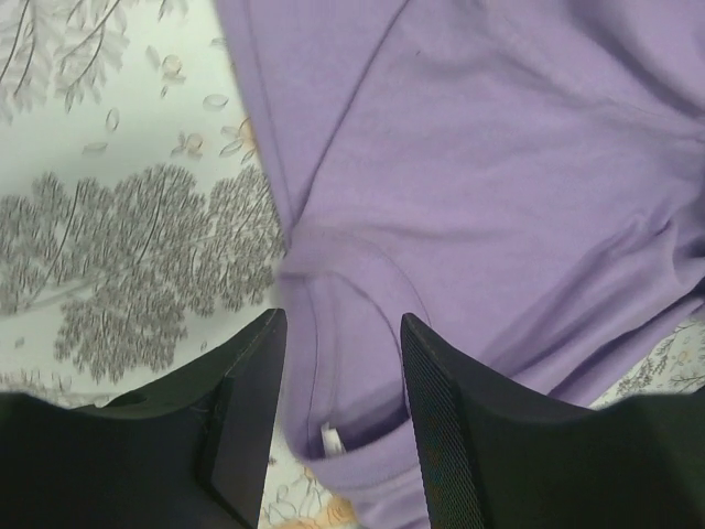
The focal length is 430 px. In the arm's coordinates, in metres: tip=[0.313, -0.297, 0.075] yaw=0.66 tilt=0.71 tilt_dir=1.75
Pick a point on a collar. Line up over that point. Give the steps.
Collar: pixel (332, 266)
Where the gripper would land: (298, 280)
Error right in the picture ≈ 0.015 m
Error up in the picture ≈ 0.006 m
Picture right, in the arm's axes = (cos(yaw), sin(yaw)) = (cos(0.66), sin(0.66)) = (0.790, 0.613)
Picture up, in the arm's axes = (-sin(yaw), cos(yaw)) = (-0.613, 0.790)
Move = error right × picture right + error up × picture up = 0.015 × (0.790, 0.613) + 0.006 × (-0.613, 0.790) = (0.008, 0.014) m
New position = tip + move = (0.313, -0.297) + (0.008, 0.014) = (0.321, -0.283) m
Length of the move = √(0.008² + 0.014²) = 0.016 m
Already lined up (within 0.02 m)? 0.016 < 0.02, so yes
